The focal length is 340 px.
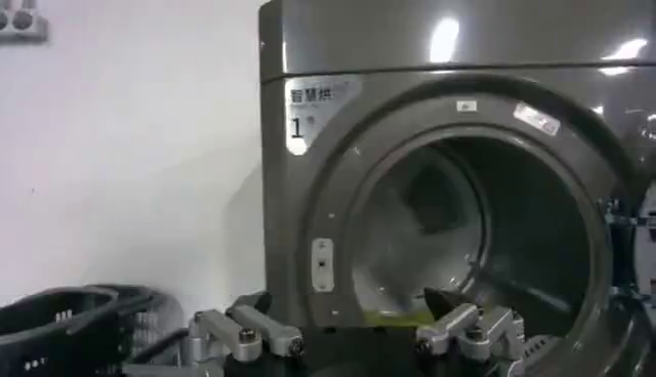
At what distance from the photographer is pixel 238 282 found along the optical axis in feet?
0.66

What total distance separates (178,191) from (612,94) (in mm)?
201

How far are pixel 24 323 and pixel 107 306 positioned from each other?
4.9cm

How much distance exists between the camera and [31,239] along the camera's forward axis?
0.21 metres

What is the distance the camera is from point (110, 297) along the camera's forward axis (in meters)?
0.16

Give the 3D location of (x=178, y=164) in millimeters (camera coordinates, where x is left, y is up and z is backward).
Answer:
(91, 17, -204)

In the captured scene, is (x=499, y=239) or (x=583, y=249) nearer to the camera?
(x=583, y=249)

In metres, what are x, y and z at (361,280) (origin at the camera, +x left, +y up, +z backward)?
(-0.018, -0.047, -0.183)

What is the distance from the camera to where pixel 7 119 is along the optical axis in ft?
0.69

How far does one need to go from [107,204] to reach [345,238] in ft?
0.61

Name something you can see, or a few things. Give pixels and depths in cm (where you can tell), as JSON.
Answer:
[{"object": "yellow-green clothes", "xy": [409, 318]}, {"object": "dryer", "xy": [411, 41], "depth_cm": 8.1}]

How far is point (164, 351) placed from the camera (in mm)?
175

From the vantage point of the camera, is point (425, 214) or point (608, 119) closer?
point (608, 119)

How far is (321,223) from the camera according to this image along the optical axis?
8.2cm

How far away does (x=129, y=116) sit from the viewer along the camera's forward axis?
206mm

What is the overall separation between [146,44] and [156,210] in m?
0.10

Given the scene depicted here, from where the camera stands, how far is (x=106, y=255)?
204 mm
